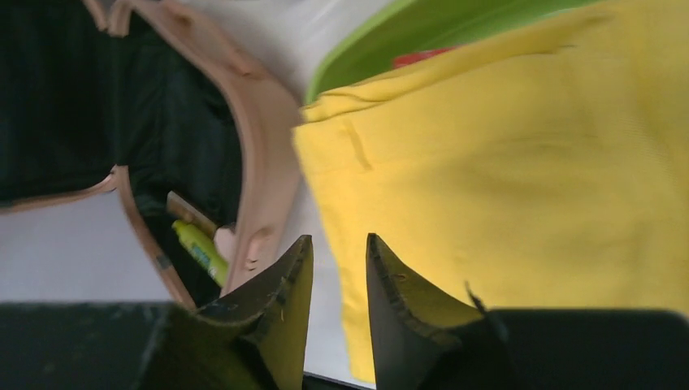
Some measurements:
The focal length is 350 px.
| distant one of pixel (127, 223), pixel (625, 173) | pixel (127, 223) |
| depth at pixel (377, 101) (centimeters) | 23 |
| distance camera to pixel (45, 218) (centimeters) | 72 |
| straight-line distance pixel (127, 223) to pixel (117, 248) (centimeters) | 7 |
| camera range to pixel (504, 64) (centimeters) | 18 |
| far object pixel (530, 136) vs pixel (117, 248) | pixel (117, 248) |
